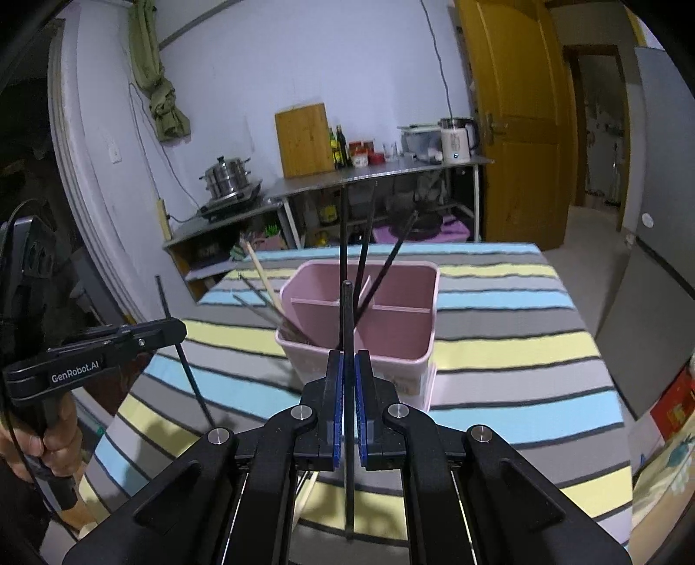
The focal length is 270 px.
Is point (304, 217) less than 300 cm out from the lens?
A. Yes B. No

A. Yes

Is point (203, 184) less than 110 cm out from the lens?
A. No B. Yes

A. No

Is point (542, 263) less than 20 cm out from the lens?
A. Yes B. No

B. No

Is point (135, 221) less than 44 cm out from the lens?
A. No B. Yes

A. No

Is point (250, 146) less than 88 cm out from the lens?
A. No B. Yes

A. No

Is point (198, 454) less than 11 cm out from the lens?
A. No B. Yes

B. Yes

